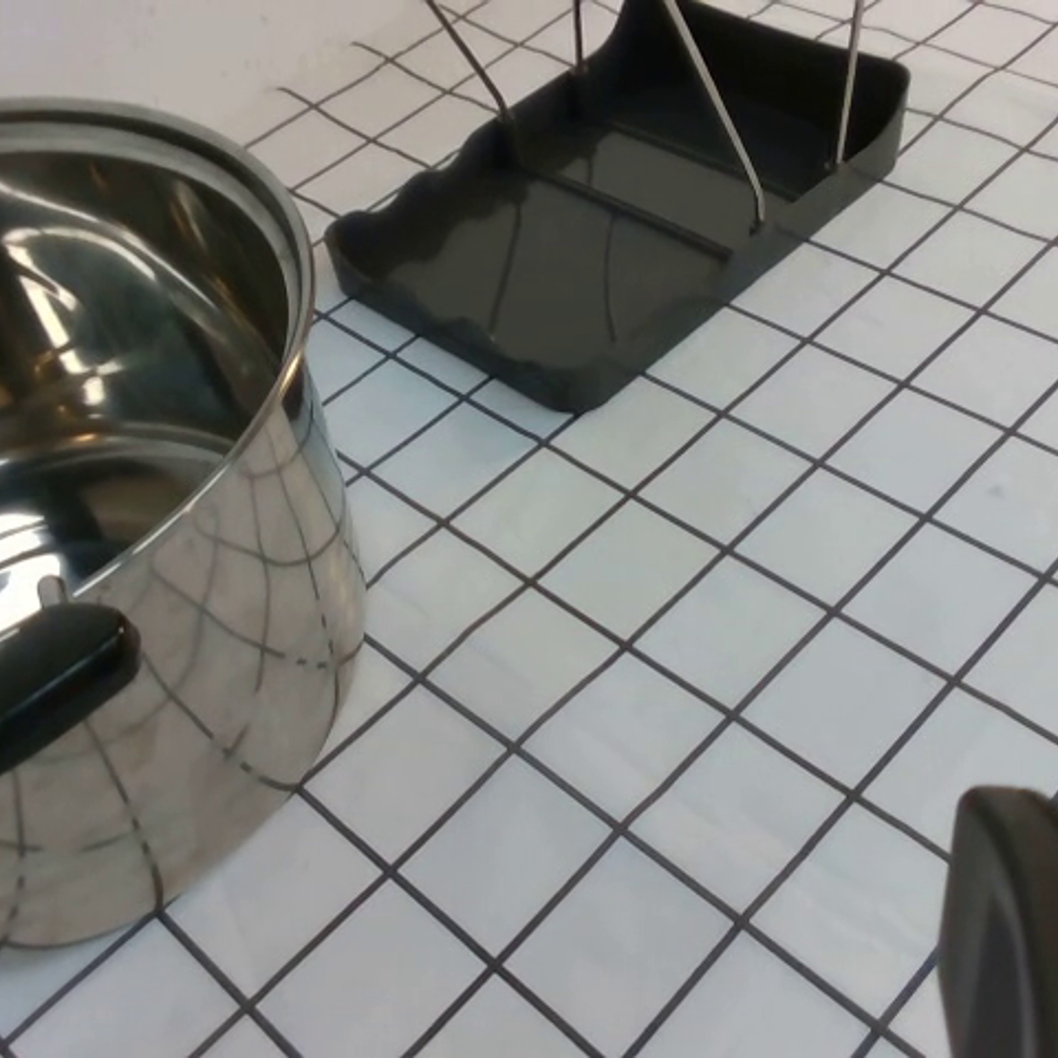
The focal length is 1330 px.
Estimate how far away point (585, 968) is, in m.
0.34
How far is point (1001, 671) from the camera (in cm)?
38.0
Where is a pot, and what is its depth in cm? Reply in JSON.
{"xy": [100, 578], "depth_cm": 26.9}
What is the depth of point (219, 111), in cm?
64.0
